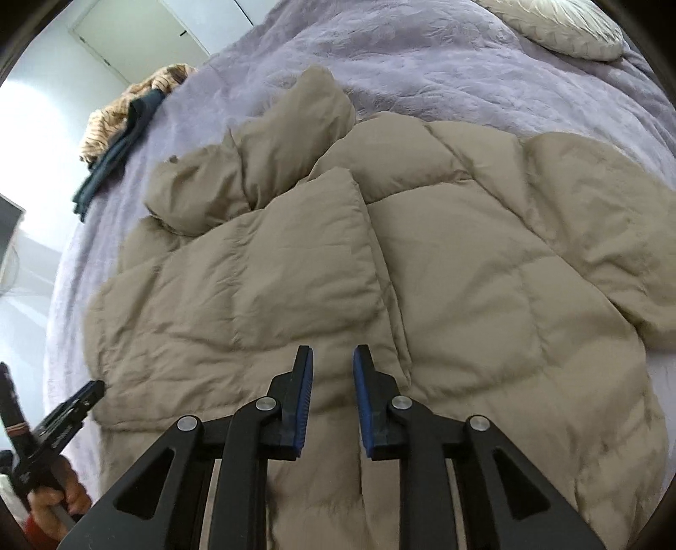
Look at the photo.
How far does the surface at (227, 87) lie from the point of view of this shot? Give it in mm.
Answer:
414
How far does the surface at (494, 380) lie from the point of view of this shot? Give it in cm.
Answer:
10.5
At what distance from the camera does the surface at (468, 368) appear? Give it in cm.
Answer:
10.9
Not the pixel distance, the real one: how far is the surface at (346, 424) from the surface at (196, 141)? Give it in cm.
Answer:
47.6
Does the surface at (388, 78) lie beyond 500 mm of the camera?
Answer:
Nope.
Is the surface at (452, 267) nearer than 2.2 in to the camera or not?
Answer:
Nope.
